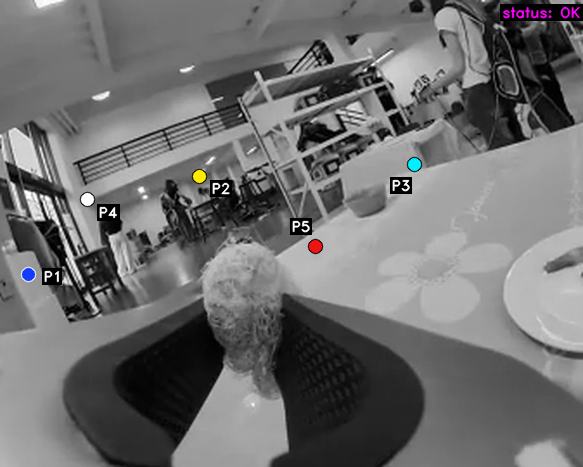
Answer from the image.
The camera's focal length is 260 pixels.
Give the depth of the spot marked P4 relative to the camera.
4.5 m
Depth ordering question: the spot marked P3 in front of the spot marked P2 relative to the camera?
Yes
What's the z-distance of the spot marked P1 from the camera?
1.7 m
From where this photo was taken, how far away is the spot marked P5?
0.6 m
